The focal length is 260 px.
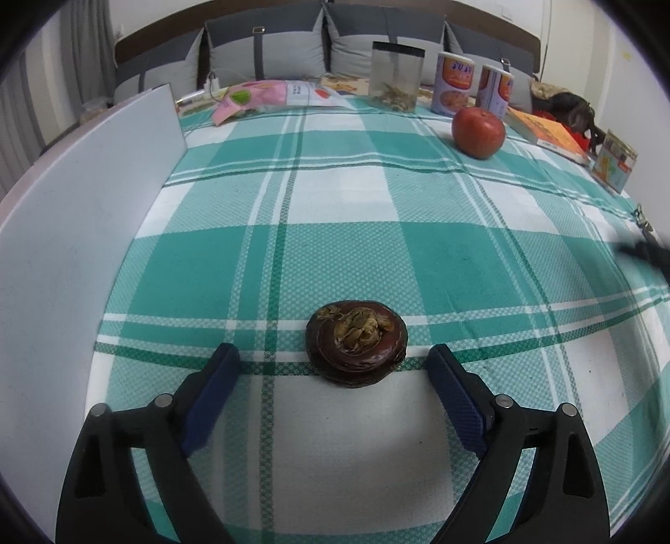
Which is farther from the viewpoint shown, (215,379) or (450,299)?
(450,299)

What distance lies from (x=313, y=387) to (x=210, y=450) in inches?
2.26

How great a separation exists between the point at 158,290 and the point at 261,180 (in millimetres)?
125

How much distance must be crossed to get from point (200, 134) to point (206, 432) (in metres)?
0.38

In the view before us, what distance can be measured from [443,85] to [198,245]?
1.394 ft

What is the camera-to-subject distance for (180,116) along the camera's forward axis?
0.67 meters

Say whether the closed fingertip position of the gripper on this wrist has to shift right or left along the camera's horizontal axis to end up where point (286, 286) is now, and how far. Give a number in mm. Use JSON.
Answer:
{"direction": "left", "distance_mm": 24}

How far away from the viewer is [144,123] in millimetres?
162

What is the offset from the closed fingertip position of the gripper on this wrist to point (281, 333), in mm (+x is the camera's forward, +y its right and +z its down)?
(-7, -25, -7)

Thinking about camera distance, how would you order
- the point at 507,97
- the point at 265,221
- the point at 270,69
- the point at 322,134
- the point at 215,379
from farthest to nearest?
the point at 270,69, the point at 507,97, the point at 322,134, the point at 265,221, the point at 215,379

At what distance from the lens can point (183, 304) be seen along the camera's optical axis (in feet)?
0.43

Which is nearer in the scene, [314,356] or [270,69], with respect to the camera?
[314,356]

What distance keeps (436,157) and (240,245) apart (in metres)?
0.22

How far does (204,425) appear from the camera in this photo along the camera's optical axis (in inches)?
2.75

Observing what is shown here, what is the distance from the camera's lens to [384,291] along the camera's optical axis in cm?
13.7

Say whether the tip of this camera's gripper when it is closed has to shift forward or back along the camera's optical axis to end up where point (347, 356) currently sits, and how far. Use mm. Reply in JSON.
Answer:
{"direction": "back", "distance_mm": 34}

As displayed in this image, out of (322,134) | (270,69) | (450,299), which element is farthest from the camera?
(270,69)

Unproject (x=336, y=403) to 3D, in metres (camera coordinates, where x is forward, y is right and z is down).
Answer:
(0.103, 0.002, 0.055)

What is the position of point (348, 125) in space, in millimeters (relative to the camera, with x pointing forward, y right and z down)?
(288, 21, -192)

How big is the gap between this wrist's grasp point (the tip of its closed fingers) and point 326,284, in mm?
32

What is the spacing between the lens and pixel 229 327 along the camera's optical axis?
0.408 ft

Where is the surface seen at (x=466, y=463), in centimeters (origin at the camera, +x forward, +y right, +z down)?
(8.0, 5.9, 8.2)

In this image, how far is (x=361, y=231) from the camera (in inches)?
6.53

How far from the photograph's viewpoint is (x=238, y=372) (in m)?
0.11

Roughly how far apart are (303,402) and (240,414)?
1.14 inches

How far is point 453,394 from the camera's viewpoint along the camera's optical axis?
3.23 inches

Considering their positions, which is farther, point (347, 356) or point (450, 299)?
point (450, 299)
